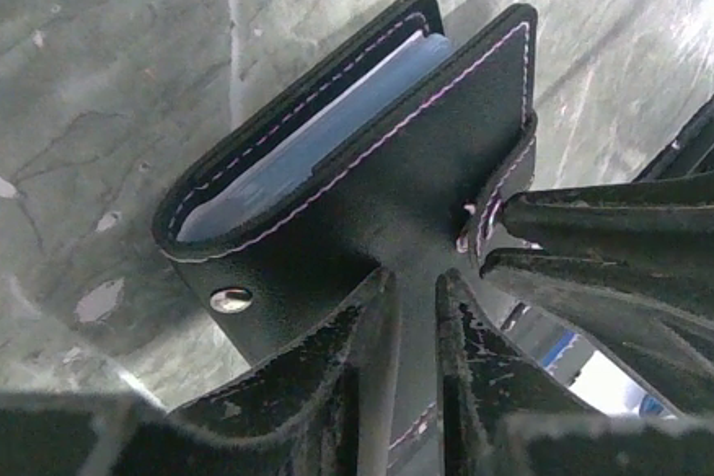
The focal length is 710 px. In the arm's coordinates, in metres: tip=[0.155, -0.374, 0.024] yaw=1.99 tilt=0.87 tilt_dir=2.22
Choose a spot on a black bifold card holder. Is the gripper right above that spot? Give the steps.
Black bifold card holder: at (361, 180)
Where the gripper would land: (403, 268)
Gap right in the image ≈ -0.012 m
Gap up in the image ≈ 0.033 m
Image right, in the arm's axes = (cos(yaw), sin(yaw)) = (cos(1.99), sin(1.99)) = (-0.407, 0.913)
Image up, in the arm's axes = (-sin(yaw), cos(yaw)) = (-0.913, -0.407)
Move = gap right · image right + gap up · image up = -0.012 · (-0.407, 0.913) + 0.033 · (-0.913, -0.407) = (-0.025, -0.024) m
New position = tip + move = (0.155, -0.374) + (-0.025, -0.024) = (0.130, -0.398) m
Distance to move = √((-0.025)² + (-0.024)²) = 0.035 m
Lined up (within 0.02 m)? 0.035 ≥ 0.02, so no
